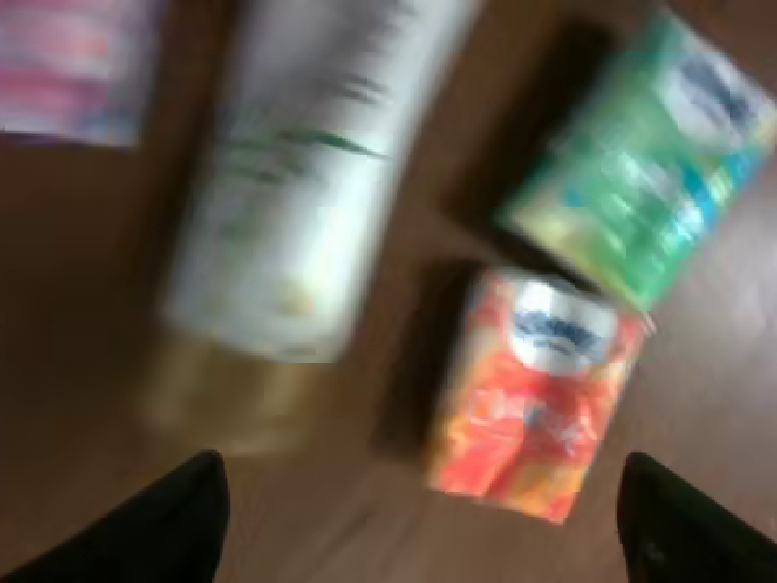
Suppose the image is mirrored so that its top and bottom trade places. Is the pale green plastic packet at column 672, row 135 then on the left or right side? Right.
Which of the pale green plastic packet at column 672, row 135 or the orange pack at column 546, row 357 could be slid right, as the camera sees it, without getting any closer to the other? The pale green plastic packet.
Plotting raw top-origin pixel (x, y) centers on a standard y-up chart, which point sits nearer the chart's bottom, the pale green plastic packet at column 672, row 135 or the orange pack at column 546, row 357? The pale green plastic packet.
